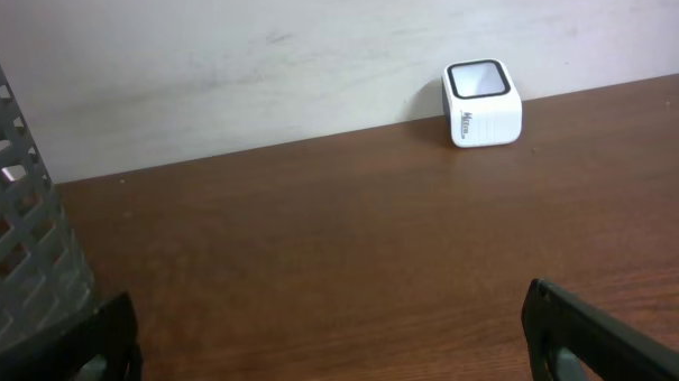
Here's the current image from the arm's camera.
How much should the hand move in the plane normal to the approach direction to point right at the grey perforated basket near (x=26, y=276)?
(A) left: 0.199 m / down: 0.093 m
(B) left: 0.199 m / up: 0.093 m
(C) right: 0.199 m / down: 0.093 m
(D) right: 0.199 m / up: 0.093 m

A

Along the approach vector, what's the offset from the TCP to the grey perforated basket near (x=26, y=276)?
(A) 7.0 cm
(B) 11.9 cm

B

